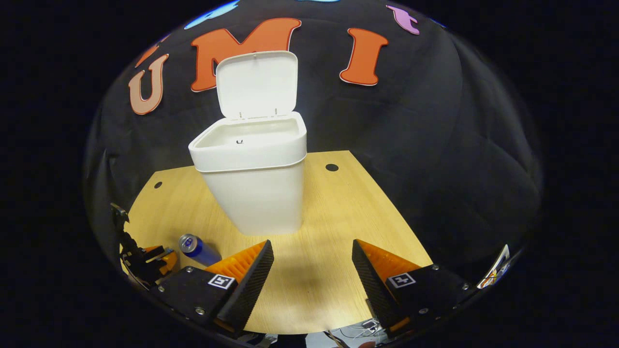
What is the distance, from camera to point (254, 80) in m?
0.27

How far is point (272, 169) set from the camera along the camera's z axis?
0.748 feet

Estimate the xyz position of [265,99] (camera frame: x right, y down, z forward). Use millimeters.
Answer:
(-106, -210, 314)

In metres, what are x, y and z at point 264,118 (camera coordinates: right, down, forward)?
(-0.112, -0.166, 0.344)

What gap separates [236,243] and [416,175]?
78.4cm

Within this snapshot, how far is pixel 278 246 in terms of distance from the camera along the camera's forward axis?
343 millimetres

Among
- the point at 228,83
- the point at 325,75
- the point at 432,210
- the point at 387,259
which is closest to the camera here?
the point at 387,259

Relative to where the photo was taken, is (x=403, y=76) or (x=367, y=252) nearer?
(x=367, y=252)

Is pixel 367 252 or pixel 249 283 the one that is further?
pixel 367 252

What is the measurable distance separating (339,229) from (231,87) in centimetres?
48.7

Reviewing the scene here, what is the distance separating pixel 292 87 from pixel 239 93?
4.95 inches

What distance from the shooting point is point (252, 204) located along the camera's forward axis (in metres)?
0.28

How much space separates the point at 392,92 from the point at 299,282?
30.60 inches

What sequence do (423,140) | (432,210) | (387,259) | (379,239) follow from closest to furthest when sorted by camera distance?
(387,259), (379,239), (423,140), (432,210)

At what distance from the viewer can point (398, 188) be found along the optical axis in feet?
2.37

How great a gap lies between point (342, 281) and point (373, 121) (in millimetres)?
664

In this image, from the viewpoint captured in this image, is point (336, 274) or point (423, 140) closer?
point (336, 274)

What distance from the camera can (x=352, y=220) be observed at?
1.359 feet

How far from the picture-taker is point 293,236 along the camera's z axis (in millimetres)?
371

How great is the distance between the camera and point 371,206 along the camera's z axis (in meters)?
0.46

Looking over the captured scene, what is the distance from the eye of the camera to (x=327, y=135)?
0.63 metres

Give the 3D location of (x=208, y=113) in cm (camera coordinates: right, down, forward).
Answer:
(-36.3, -26.0, 41.6)

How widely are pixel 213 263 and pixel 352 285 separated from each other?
1.057 ft
